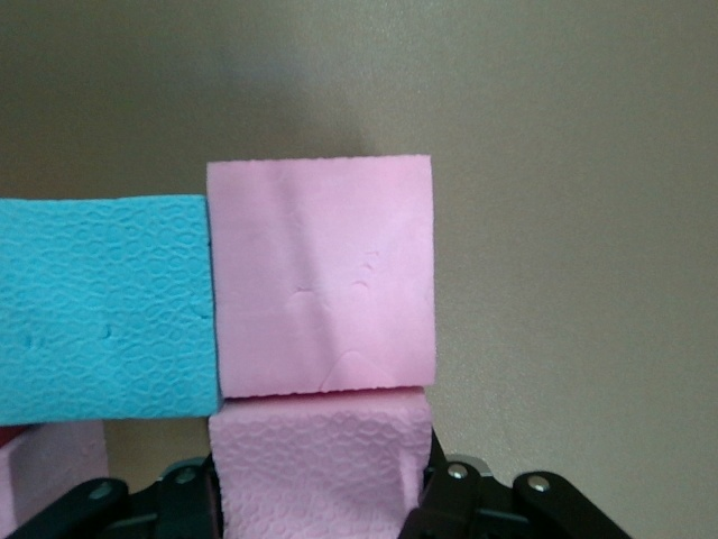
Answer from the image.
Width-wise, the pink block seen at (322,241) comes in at 5.7 cm.
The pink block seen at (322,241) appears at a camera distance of 11.3 cm.
